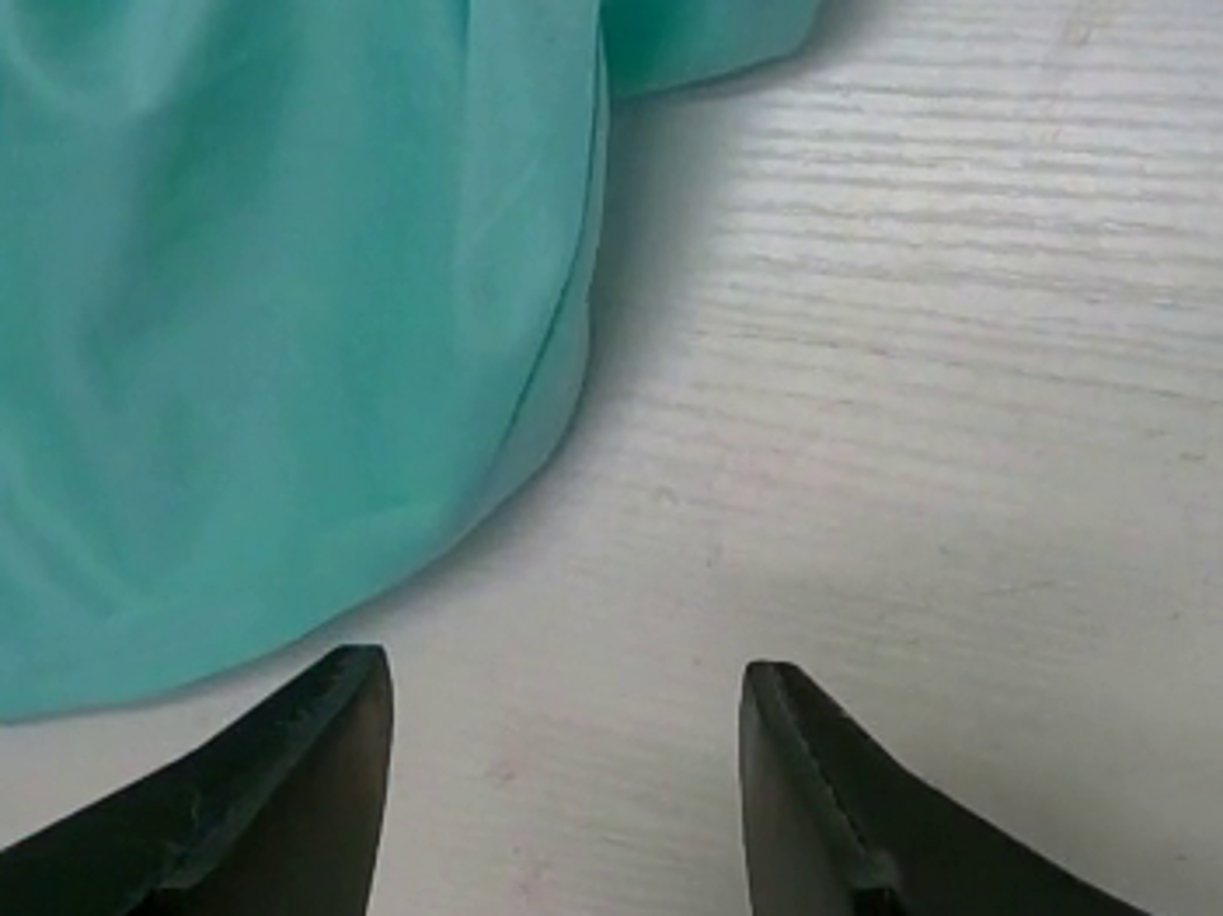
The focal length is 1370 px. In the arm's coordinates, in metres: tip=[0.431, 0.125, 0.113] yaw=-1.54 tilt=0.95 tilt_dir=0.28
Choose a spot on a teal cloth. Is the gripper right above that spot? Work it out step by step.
Teal cloth: pixel (54, 106)
Where the gripper would land: (761, 653)
Error right in the picture ≈ -0.135 m
Error up in the picture ≈ 0.102 m
Picture right, in the arm's axes = (cos(yaw), sin(yaw)) = (cos(-1.54), sin(-1.54)) = (0.031, -1.000)
Picture up, in the arm's axes = (-sin(yaw), cos(yaw)) = (1.000, 0.031)
Move = error right * picture right + error up * picture up = -0.135 * (0.031, -1.000) + 0.102 * (1.000, 0.031) = (0.098, 0.138) m
New position = tip + move = (0.431, 0.125) + (0.098, 0.138) = (0.529, 0.263) m
Distance to move = sqrt(0.098^2 + 0.138^2) = 0.169 m
Lined up (within 0.02 m)? 0.169 >= 0.02, so no
